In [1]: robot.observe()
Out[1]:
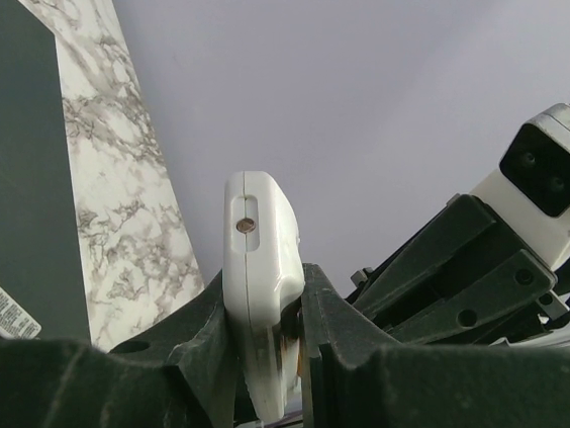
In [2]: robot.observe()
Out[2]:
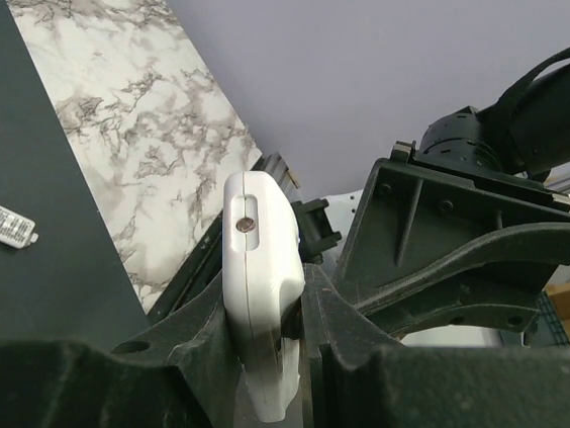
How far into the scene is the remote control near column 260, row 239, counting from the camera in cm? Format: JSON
{"estimate_cm": 10.1}
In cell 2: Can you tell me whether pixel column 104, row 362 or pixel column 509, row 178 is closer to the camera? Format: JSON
{"estimate": "pixel column 104, row 362"}
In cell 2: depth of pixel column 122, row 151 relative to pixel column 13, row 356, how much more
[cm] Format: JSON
{"estimate_cm": 43.7}
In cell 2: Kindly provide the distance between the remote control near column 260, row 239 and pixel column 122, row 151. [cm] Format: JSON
{"estimate_cm": 42.1}
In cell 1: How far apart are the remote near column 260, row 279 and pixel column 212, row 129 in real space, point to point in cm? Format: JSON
{"estimate_cm": 72.9}
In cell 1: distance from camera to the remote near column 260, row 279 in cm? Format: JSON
{"estimate_cm": 9.5}
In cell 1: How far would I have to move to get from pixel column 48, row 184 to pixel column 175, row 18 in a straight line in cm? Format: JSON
{"estimate_cm": 55.8}
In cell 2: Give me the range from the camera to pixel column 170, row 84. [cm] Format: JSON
{"estimate_cm": 60.7}
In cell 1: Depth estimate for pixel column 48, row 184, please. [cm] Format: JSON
{"estimate_cm": 33.6}
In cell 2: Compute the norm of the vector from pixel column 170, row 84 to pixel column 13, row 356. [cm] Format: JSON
{"estimate_cm": 62.9}
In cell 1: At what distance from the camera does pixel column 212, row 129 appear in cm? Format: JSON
{"estimate_cm": 78.8}
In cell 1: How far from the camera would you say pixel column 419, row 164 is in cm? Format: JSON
{"estimate_cm": 77.0}
